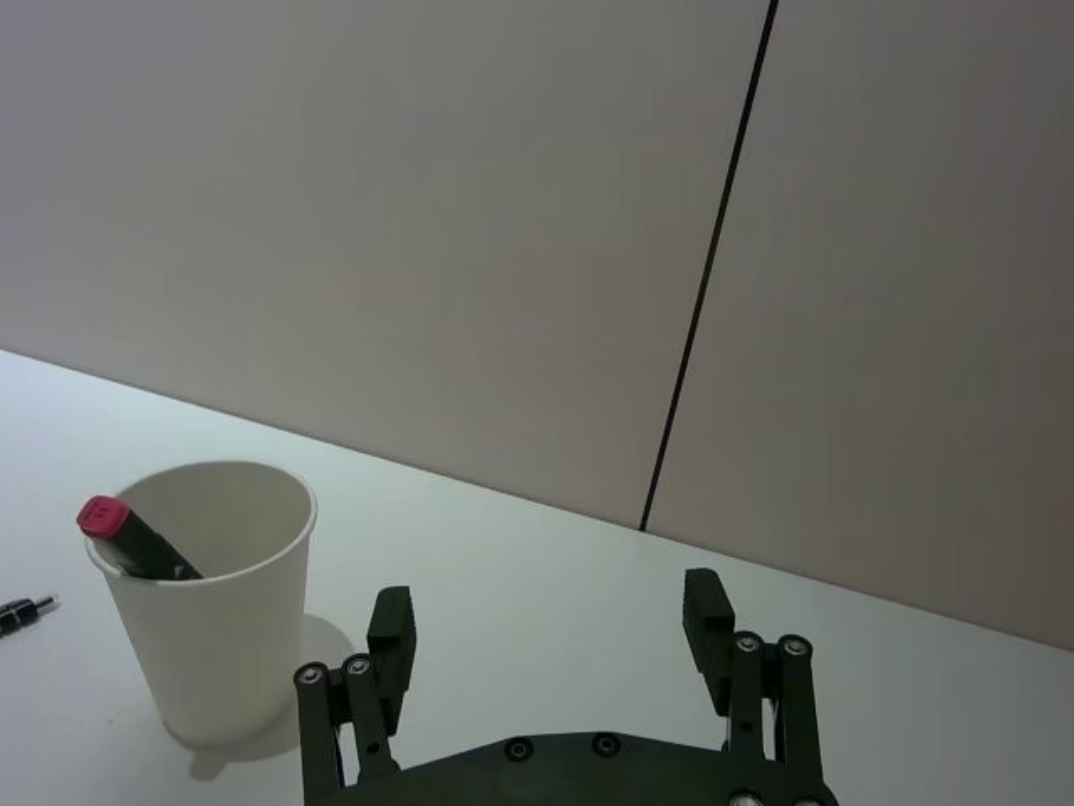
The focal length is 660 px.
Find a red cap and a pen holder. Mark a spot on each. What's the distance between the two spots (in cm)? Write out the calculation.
Red cap: at (103, 514), depth ≈ 27.3 cm
Pen holder: at (208, 613), depth ≈ 31.3 cm
Offset across the image ≈ 5.9 cm
Depth offset = 31.3 − 27.3 = 4.0 cm
Straight-line distance = √(offset across the image² + depth offset²) = √(5.9² + 4.0²) = 7.1 cm
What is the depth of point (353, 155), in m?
0.513
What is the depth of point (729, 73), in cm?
42.9
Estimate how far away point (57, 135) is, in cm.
56.7
